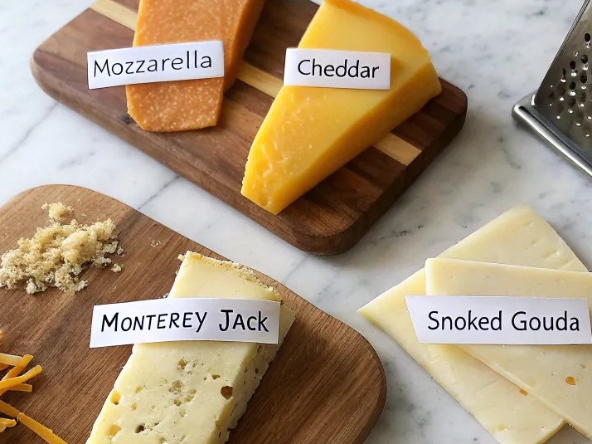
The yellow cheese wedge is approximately 0.054 m in width.
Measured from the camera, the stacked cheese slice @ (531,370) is 0.497 m away.
